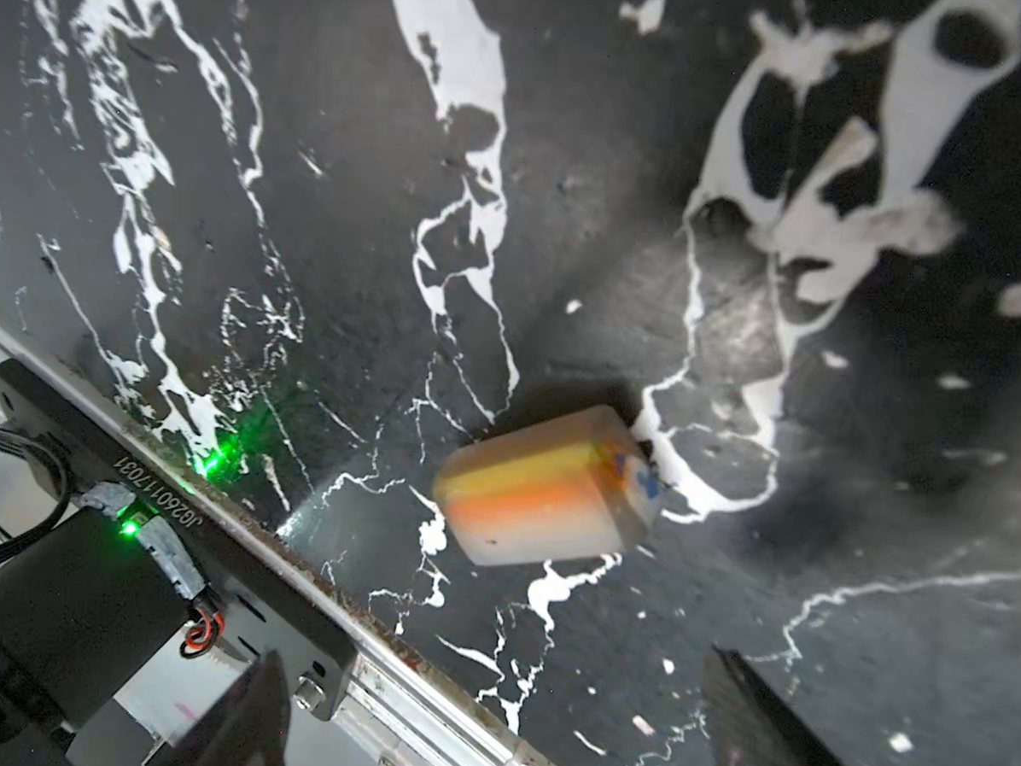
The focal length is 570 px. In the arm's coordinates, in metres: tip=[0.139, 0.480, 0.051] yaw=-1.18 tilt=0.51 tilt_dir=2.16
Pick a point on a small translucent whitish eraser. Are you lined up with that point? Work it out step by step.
Small translucent whitish eraser: at (551, 491)
Going straight down, the gripper lands at: (587, 528)
Error right in the picture ≈ -0.003 m
Error up in the picture ≈ 0.022 m
Picture right, in the arm's axes = (cos(yaw), sin(yaw)) = (cos(-1.18), sin(-1.18)) = (0.381, -0.925)
Picture up, in the arm's axes = (-sin(yaw), cos(yaw)) = (0.925, 0.381)
Move = error right · picture right + error up · picture up = -0.003 · (0.381, -0.925) + 0.022 · (0.925, 0.381) = (0.019, 0.011) m
New position = tip + move = (0.139, 0.480) + (0.019, 0.011) = (0.158, 0.491) m
Distance to move = √(0.019² + 0.011²) = 0.022 m
Lined up (within 0.02 m)? 0.022 ≥ 0.02, so no
